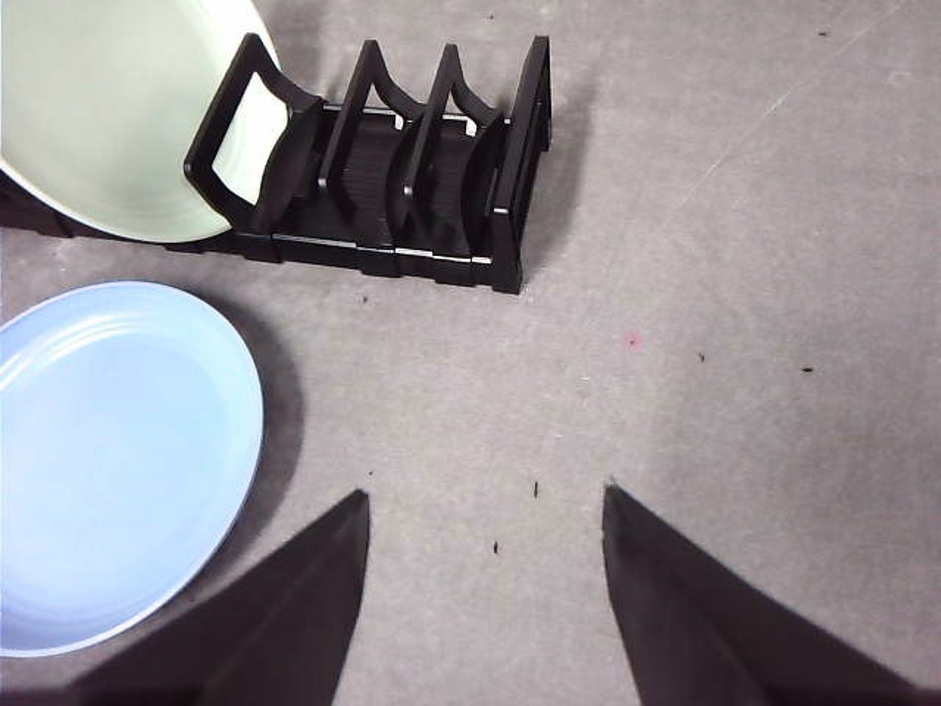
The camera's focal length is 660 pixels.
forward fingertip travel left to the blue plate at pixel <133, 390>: 23.7 centimetres
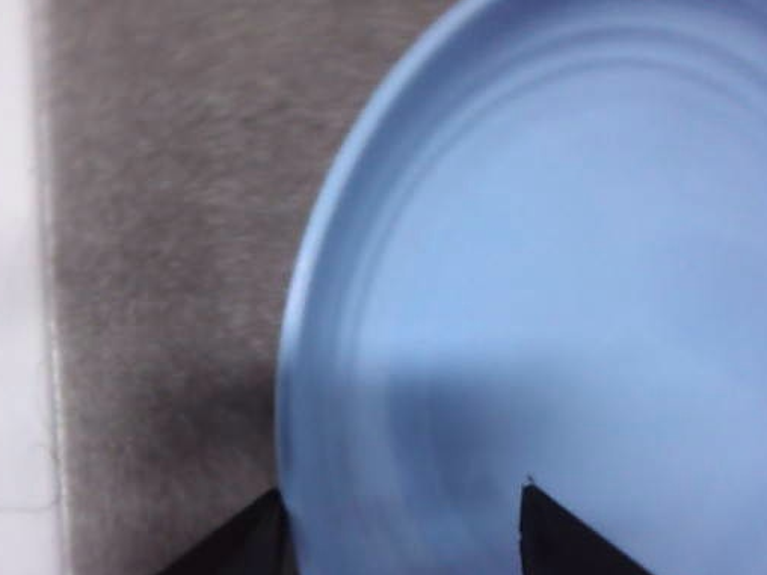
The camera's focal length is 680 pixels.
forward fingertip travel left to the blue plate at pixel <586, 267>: 4.7 centimetres
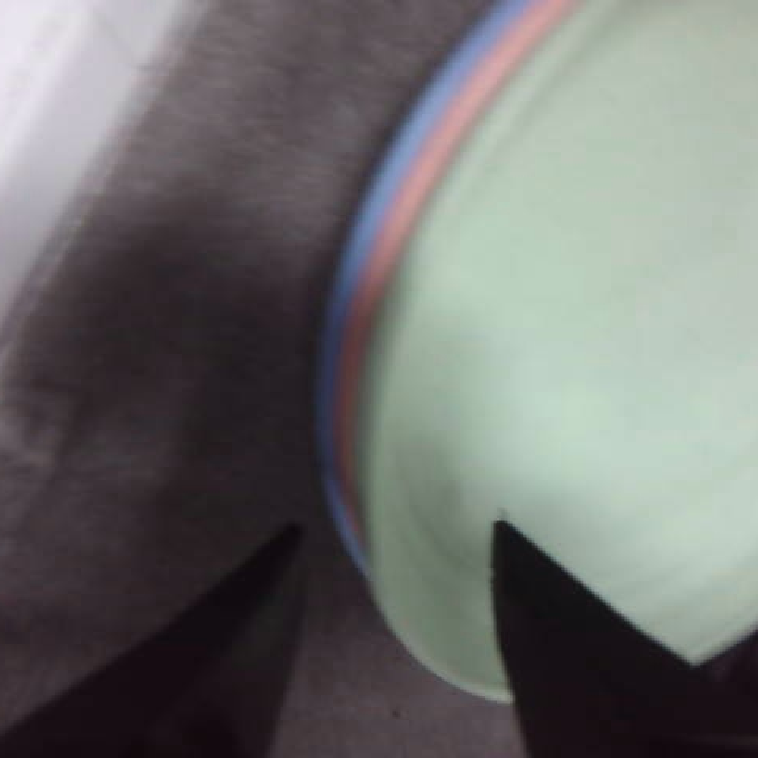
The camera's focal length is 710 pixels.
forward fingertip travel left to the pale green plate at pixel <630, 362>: 7.1 centimetres
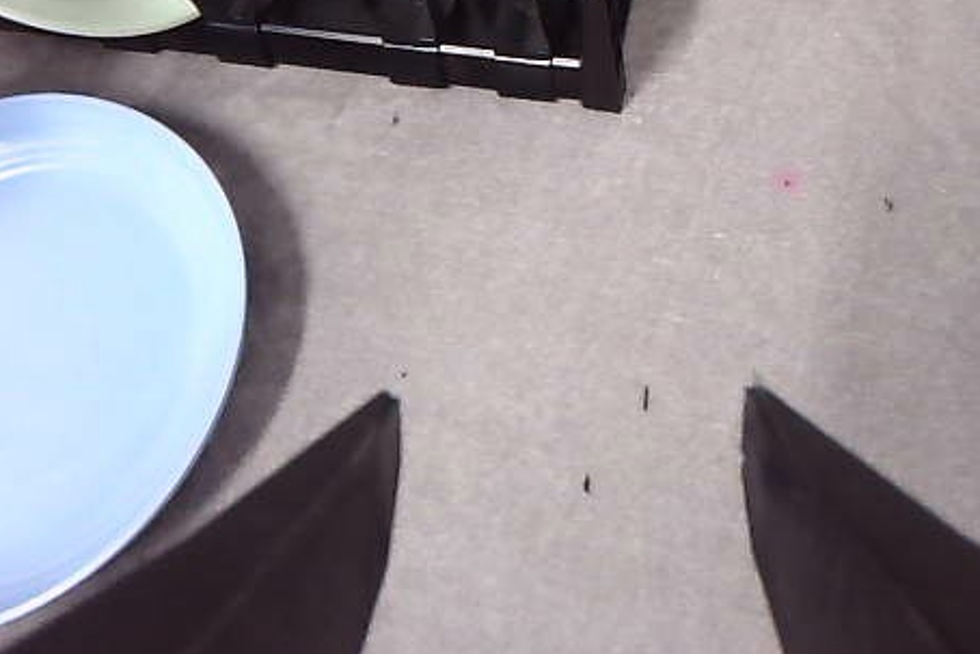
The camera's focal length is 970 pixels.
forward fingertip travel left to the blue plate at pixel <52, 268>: 23.3 centimetres
